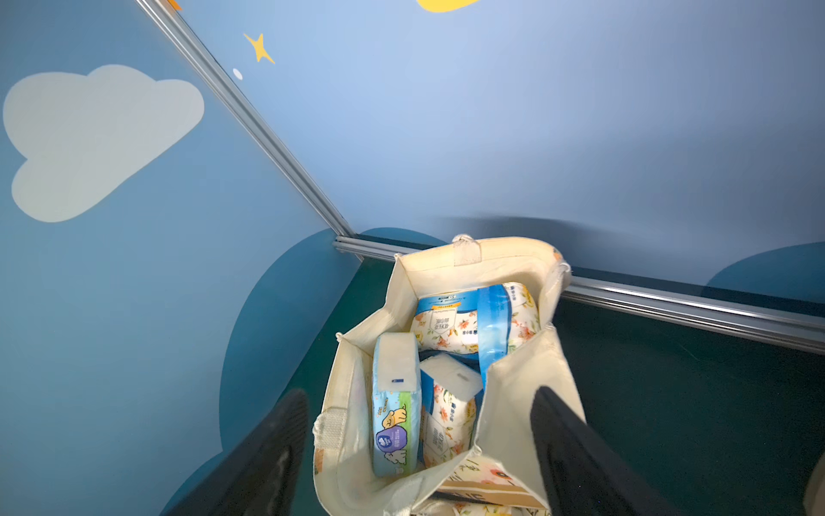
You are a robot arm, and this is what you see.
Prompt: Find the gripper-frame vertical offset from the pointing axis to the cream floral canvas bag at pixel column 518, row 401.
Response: Down 166 mm.

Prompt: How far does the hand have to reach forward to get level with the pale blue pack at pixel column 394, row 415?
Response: 161 mm.

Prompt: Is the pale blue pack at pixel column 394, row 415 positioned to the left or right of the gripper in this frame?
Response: Left.

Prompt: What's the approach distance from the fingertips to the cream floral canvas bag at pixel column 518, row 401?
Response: 126 mm.

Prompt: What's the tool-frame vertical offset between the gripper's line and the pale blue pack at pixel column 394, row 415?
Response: Down 236 mm.

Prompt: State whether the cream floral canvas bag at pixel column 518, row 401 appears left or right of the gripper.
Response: Right.

